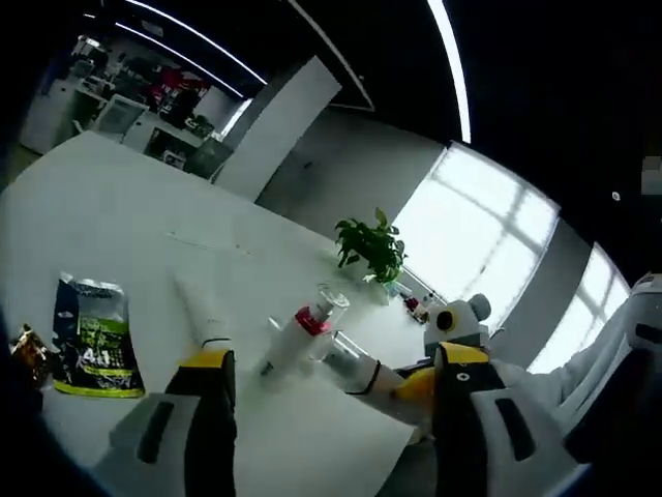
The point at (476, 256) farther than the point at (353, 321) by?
about 1.437 metres
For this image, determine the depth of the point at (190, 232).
about 0.441 metres
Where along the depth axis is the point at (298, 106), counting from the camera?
about 2.498 metres
